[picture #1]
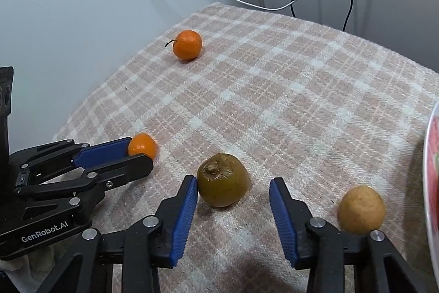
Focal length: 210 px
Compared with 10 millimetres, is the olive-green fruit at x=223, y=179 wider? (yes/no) Yes.
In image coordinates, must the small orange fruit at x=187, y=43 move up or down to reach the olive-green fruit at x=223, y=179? down
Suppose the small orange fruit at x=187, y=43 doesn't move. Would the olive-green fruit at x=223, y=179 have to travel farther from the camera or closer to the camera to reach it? farther
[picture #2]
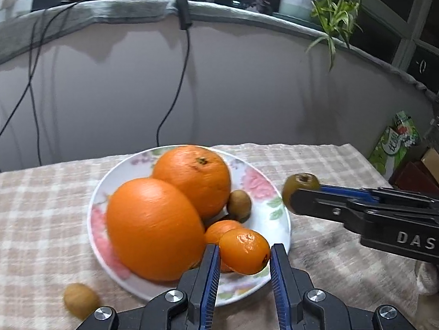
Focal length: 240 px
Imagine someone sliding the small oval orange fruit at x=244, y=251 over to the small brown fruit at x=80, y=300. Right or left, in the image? left
